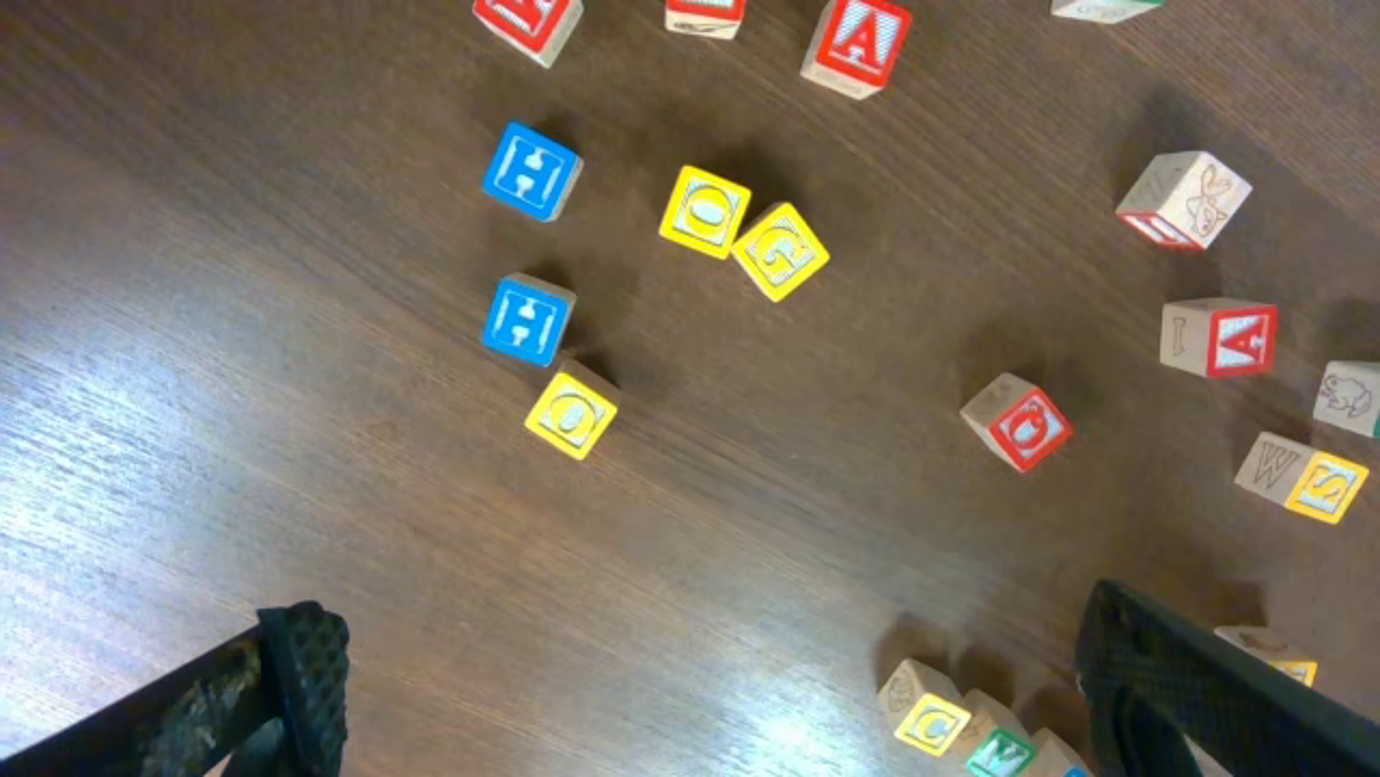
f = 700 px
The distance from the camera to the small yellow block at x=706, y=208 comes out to 29 cm.
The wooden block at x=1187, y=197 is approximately 4 cm in width.
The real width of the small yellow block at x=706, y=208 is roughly 3 cm.
